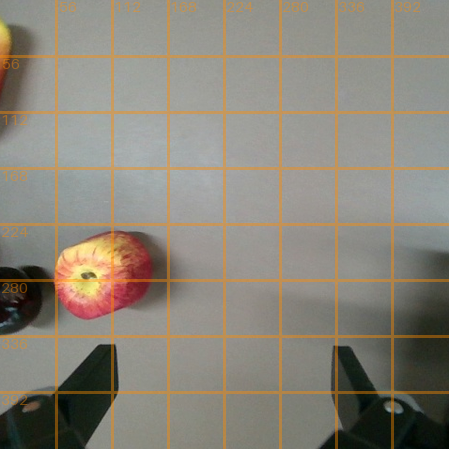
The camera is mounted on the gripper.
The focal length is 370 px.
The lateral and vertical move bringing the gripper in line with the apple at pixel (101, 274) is one hundred one millimetres to the left and sixteen millimetres up.
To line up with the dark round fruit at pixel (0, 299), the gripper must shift left.
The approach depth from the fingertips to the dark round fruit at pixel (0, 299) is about one hundred forty-one millimetres.
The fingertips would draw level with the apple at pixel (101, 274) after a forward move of one hundred fifteen millimetres.
